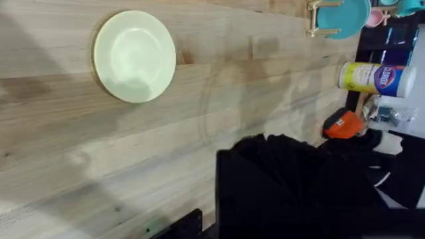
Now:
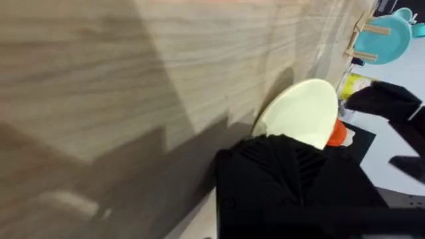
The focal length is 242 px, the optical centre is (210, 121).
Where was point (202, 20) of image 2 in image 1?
out of view
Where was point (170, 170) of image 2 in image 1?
out of view
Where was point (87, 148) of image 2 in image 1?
out of view
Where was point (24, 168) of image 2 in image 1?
out of view
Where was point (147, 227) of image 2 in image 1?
out of view
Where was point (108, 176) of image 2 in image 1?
out of view
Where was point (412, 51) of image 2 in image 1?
out of view
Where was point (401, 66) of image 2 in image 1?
out of view
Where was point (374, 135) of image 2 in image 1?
out of view
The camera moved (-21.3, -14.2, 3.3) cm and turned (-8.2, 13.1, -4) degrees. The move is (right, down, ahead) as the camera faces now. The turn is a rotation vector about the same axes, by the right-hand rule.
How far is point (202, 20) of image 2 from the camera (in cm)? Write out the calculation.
Same point in image 1: out of view, so can't triangulate
Depth by eye ≈ 9.0 cm
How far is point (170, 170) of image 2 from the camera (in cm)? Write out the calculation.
Same point in image 1: out of view, so can't triangulate
Depth by eye ≈ 11.4 cm
